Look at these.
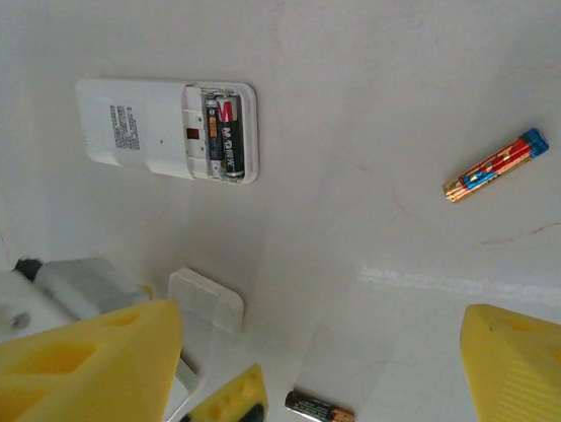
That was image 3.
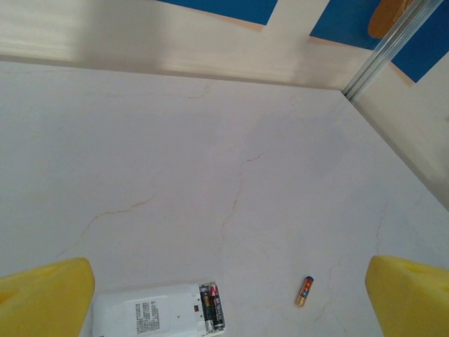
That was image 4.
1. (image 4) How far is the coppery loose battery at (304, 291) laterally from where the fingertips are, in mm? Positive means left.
-97
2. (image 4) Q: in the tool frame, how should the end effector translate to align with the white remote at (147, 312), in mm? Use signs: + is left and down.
+75, +164
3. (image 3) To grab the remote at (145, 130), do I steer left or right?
left
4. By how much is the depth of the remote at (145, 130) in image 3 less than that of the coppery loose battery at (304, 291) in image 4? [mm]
121
